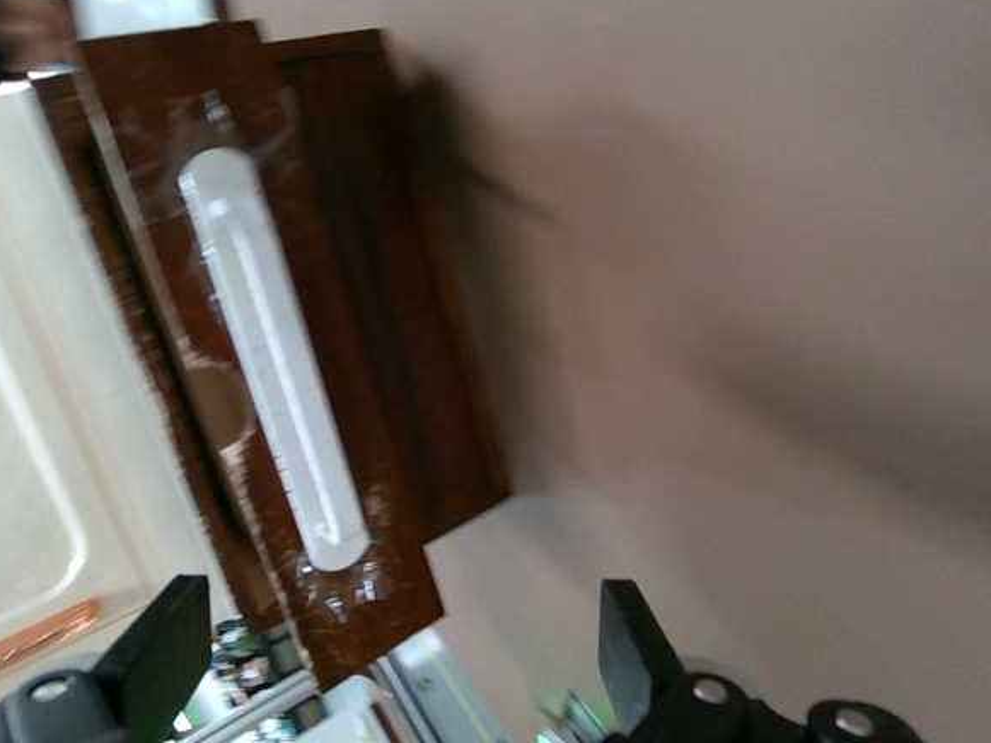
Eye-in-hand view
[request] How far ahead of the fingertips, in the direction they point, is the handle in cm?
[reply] Approx. 14.9 centimeters
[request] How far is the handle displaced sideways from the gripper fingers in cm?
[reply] 6.7 centimeters to the left
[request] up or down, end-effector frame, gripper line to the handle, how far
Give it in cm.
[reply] 1.6 centimeters up
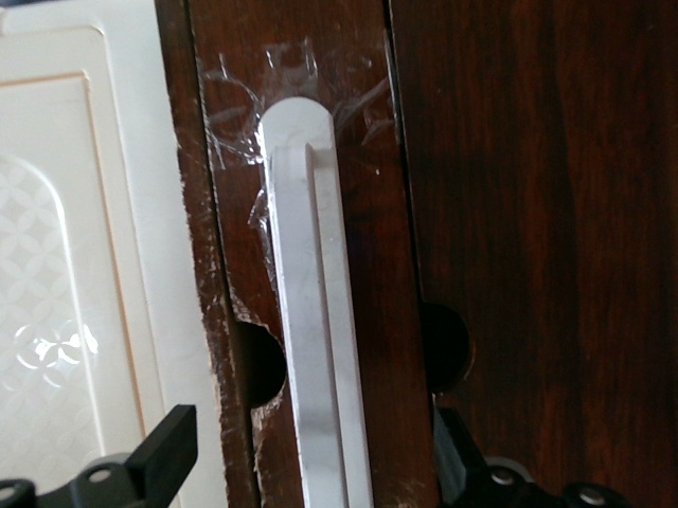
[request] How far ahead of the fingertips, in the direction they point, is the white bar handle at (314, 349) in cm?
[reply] Approx. 0.6 centimeters
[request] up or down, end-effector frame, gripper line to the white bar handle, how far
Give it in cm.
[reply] 1.5 centimeters up
